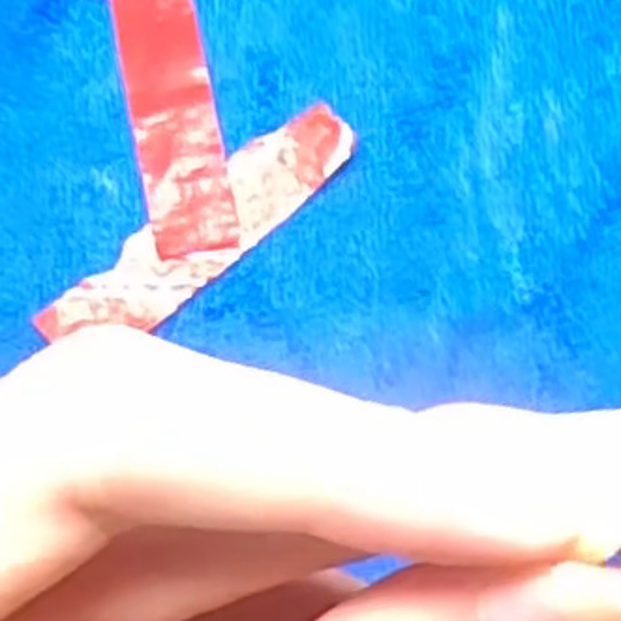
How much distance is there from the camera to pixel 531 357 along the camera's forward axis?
0.191 meters

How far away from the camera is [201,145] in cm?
20.5

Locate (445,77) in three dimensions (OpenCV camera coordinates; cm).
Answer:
(2.3, -3.9, 20.7)

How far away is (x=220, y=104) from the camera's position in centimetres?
20.8

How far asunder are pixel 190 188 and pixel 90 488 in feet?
0.337

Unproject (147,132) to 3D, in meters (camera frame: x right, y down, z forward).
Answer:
(-0.027, -0.029, 0.205)

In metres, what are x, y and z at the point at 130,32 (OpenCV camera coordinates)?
(-0.031, -0.047, 0.214)

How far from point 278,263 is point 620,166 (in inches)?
2.31

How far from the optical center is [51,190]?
20.6 cm

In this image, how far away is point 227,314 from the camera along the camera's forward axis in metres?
0.197

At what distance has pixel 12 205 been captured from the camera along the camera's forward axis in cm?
20.6

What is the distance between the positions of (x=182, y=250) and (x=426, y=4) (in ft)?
0.198

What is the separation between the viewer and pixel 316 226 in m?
0.200

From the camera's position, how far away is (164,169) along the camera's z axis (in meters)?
0.203

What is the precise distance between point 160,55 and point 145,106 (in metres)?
0.010

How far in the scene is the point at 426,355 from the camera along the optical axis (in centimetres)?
19.1

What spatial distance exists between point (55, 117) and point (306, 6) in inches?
1.85
